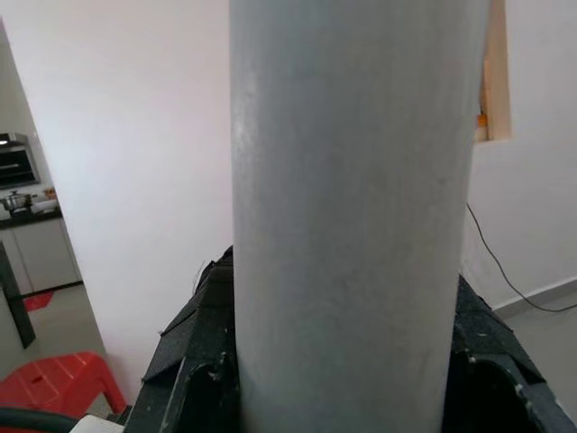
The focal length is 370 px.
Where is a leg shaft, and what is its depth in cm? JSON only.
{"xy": [351, 208], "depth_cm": 5.2}
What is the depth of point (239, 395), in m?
0.061
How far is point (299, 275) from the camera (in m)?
0.053
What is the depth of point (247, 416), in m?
0.061
